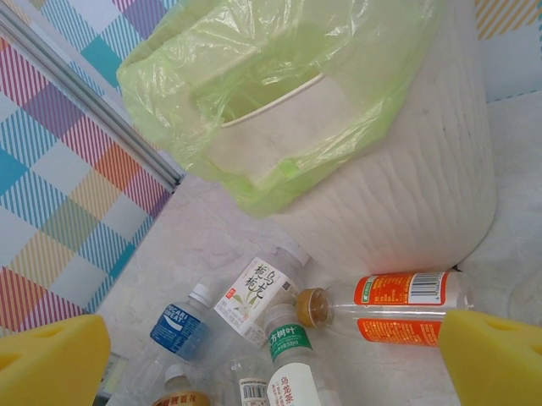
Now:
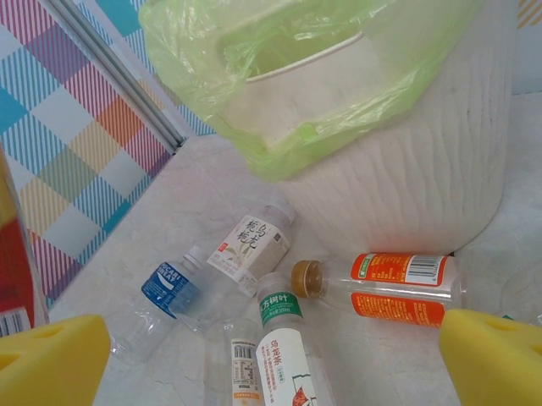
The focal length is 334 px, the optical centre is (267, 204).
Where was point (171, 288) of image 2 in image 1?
[180, 328]
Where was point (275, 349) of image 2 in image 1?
[286, 386]
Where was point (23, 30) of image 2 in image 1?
[19, 93]
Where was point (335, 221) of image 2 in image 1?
[332, 247]
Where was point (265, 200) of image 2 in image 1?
[265, 230]
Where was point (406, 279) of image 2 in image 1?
[410, 300]
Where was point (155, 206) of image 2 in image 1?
[158, 247]
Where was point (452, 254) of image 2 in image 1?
[455, 267]
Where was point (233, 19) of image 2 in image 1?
[200, 74]
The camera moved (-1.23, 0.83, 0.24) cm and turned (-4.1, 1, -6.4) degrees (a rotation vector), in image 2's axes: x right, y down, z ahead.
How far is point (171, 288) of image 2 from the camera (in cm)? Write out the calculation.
Same point in image 1: (180, 328)
Lens distortion: small
Corrected for the turn = (180, 328) rotated by (4.1, -1, 6.4) degrees = (164, 292)
Disparity in x = 164 - 171 = -7 px, too small to triangulate
Depth ≈ 40.8 cm
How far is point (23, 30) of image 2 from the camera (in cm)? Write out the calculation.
Same point in image 1: (19, 93)
Lens distortion: small
Corrected for the turn = (19, 93) rotated by (4.1, -1, 6.4) degrees = (18, 35)
Disparity in x = 18 - 23 = -5 px, too small to triangulate
Depth ≈ 62.8 cm
